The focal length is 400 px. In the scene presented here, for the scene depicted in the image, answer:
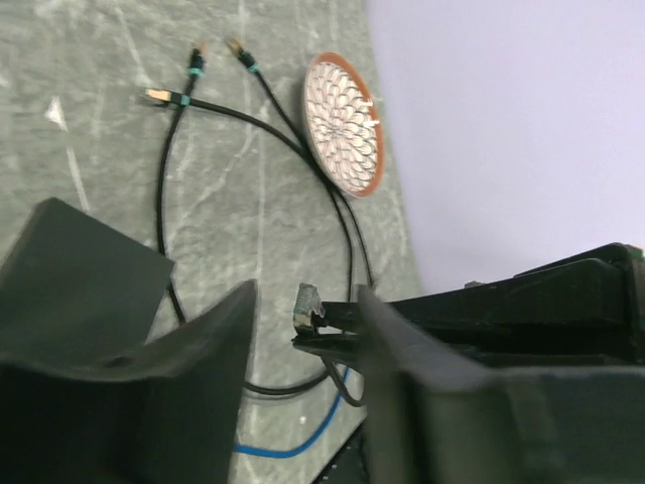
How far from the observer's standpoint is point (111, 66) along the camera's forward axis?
1.049 feet

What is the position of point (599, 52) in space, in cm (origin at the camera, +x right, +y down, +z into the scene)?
(43.4, -29.9, 60.9)

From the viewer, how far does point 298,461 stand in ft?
1.46

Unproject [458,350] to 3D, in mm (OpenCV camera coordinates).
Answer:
(51, 39, 146)

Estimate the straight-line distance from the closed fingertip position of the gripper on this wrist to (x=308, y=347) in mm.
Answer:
38

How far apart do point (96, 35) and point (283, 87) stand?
0.24m

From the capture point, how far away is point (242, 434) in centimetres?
38.4

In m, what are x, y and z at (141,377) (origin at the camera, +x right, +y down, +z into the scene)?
(-0.028, 0.021, 0.061)

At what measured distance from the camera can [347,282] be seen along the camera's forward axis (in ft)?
1.89

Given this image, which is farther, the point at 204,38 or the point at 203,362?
the point at 204,38

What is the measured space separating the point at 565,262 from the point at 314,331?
0.10m

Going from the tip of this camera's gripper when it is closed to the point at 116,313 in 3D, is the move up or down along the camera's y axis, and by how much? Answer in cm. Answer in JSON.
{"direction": "down", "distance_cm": 3.0}

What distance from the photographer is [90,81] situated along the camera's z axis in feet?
1.00

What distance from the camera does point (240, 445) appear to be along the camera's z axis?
1.244ft

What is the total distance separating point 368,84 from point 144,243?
54.6 centimetres

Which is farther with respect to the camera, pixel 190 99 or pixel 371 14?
pixel 371 14

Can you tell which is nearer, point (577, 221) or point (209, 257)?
point (209, 257)

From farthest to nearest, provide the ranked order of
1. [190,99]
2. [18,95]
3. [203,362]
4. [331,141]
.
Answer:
1. [331,141]
2. [190,99]
3. [18,95]
4. [203,362]

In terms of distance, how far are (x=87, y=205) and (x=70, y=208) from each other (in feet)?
0.12

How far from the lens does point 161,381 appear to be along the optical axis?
0.211 ft

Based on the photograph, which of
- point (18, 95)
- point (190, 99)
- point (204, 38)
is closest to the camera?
point (18, 95)

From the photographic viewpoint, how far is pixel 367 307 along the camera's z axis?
0.390 feet

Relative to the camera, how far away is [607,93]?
61.5 cm

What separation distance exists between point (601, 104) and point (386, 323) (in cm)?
71.8

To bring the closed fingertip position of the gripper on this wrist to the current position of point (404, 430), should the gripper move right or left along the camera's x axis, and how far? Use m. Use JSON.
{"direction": "right", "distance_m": 0.020}

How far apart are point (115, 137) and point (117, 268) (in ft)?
0.37

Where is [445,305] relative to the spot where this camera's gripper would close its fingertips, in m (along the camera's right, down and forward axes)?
(0.055, 0.006, 0.006)
